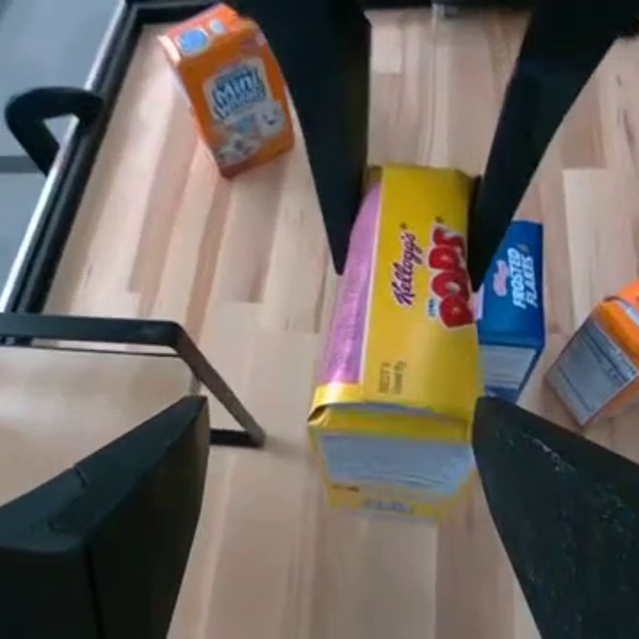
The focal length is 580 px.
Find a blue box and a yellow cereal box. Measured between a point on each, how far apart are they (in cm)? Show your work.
Blue box: pixel (512, 322), depth ≈ 27.0 cm
Yellow cereal box: pixel (396, 384), depth ≈ 12.0 cm
Gap in the image plane ≈ 8.2 cm
Depth gap = 27.0 - 12.0 = 15.0 cm
Distance = √(gap in the image plane² + depth gap²) = √(8.2² + 15.0²) = 17.1 cm
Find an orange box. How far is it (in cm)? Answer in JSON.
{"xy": [224, 63], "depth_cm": 41.2}
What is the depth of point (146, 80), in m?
0.58
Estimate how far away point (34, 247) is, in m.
0.48
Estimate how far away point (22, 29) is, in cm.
219.7
